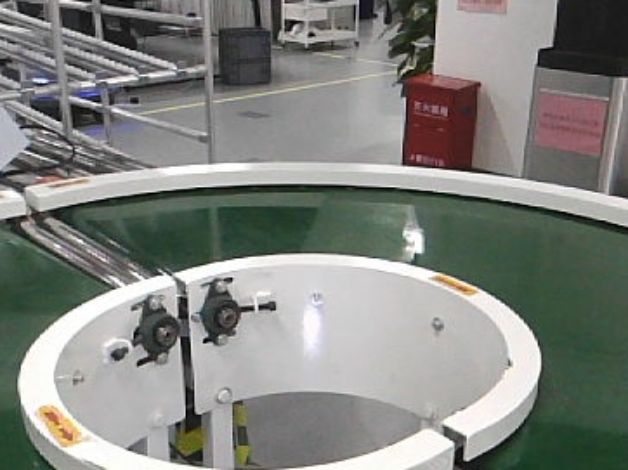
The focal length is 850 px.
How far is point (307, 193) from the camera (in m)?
1.81
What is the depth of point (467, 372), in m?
1.22
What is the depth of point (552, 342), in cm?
116.4
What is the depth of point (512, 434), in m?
0.93
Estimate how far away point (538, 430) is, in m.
0.96
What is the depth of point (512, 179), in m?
1.70
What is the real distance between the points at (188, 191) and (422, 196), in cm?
48.5
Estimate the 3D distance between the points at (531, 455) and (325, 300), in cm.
50.2
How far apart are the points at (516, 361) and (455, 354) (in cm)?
20.9
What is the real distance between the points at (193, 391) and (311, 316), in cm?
21.9
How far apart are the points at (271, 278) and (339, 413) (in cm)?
121.5
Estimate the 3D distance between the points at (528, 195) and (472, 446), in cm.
92.6
